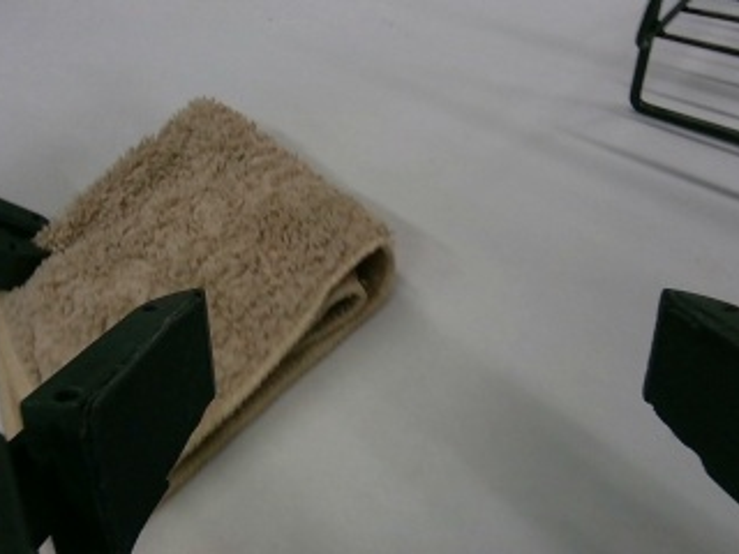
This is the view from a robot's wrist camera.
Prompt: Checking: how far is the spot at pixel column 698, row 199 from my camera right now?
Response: 6.7 inches

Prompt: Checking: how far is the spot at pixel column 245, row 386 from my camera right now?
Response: 5.8 inches

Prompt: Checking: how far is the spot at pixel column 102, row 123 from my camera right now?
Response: 10.9 inches

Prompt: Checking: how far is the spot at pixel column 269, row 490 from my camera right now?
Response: 5.6 inches

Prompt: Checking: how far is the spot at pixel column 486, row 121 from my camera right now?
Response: 8.4 inches

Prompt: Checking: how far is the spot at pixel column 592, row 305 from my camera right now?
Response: 6.1 inches

